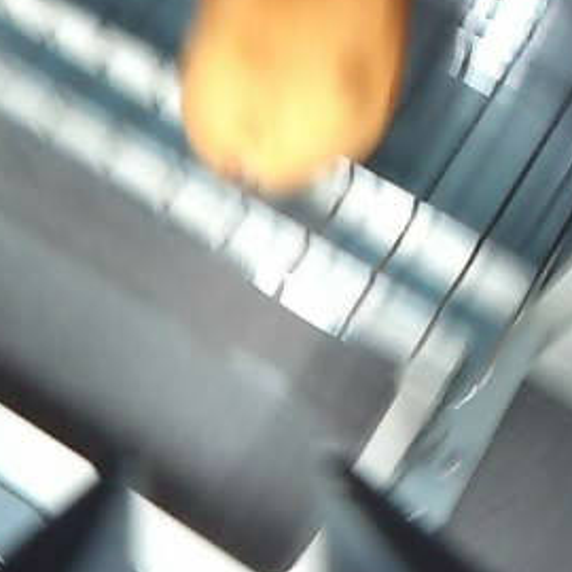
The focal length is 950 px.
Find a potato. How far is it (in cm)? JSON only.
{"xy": [293, 37], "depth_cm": 26.6}
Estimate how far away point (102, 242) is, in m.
0.370
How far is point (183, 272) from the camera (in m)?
0.368
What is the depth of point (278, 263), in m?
0.327
